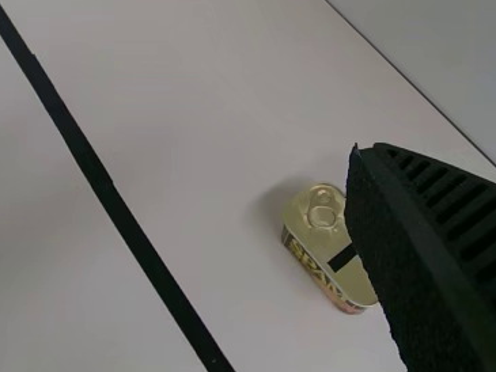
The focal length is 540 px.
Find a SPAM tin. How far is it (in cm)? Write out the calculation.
Location: (328, 240)
Edge pixels: (304, 188), (343, 310)
Size in pixels = √((343 - 304)² + (310 - 188)²) = 128 px
Actual size ≈ 10.0 cm
Distance = focal length · actual size / size in pixels = 540 · 10.0 / 128 = 42.2 cm
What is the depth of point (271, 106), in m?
0.530
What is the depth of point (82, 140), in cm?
51.8
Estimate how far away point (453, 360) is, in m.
0.068
